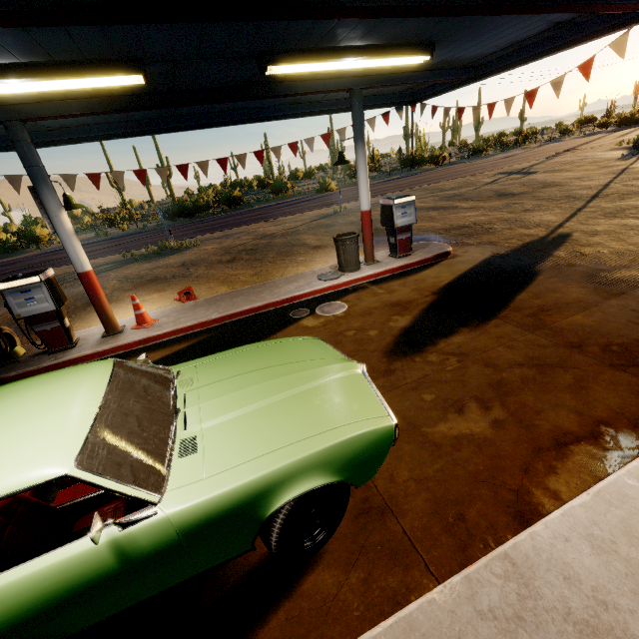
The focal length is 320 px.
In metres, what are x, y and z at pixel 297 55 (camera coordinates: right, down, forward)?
(-0.33, -3.90, 4.71)

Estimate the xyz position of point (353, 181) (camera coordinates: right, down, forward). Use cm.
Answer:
(338, -1357, 3136)

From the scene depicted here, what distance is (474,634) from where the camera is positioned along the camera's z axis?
72.5 inches

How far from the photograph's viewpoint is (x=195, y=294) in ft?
29.1

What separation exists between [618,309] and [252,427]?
19.8ft

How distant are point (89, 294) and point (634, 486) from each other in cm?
818

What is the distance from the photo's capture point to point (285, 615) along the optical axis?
221 cm

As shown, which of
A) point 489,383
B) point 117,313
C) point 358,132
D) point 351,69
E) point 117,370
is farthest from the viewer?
point 117,313

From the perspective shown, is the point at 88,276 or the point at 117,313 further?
the point at 117,313

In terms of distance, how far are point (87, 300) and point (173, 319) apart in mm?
4766

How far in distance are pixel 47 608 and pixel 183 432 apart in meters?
1.13

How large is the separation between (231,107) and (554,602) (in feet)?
31.6

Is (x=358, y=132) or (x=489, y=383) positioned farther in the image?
(x=358, y=132)

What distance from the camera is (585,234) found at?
8586 mm

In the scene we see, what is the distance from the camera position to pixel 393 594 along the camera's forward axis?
2227 millimetres

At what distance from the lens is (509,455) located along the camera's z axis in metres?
3.11

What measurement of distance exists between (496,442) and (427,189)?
18.8 meters

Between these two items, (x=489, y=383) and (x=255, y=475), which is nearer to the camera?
(x=255, y=475)

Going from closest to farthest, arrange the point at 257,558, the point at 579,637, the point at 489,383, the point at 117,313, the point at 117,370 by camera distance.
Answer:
the point at 579,637 < the point at 257,558 < the point at 117,370 < the point at 489,383 < the point at 117,313

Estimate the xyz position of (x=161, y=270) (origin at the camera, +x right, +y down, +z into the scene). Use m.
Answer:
(-5.73, -1.79, 11.58)

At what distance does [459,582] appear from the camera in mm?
2068

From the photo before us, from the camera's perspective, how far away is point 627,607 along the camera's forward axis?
72.8 inches

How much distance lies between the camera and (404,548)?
247cm
